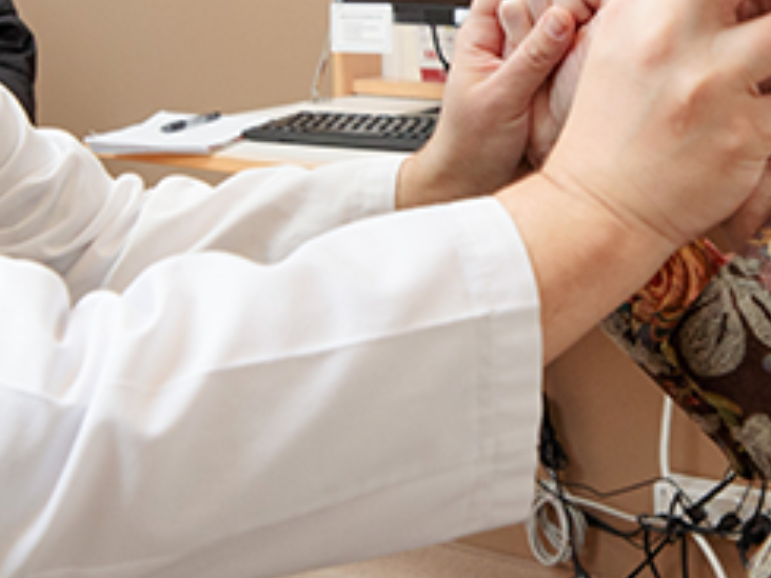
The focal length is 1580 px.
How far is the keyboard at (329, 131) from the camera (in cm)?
242.4
